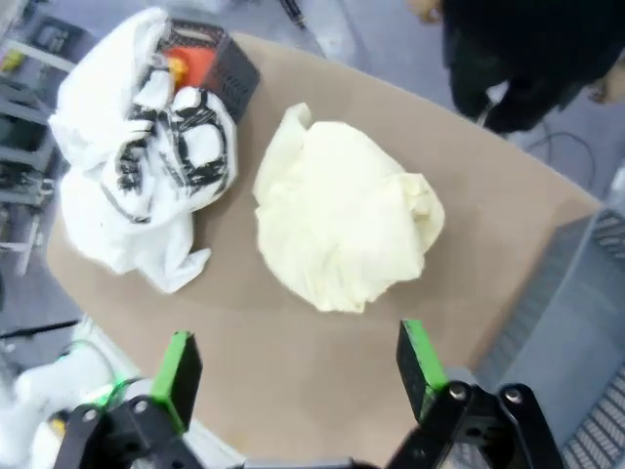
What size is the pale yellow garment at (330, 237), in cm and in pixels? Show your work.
Physical size: about 20.7 cm
Endpoints: (300, 296), (377, 146)
Size in the image = sqrt((377 - 300)^2 + (296 - 146)^2) = 169 px
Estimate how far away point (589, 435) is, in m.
0.32
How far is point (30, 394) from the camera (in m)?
0.52
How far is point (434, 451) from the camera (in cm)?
7.1
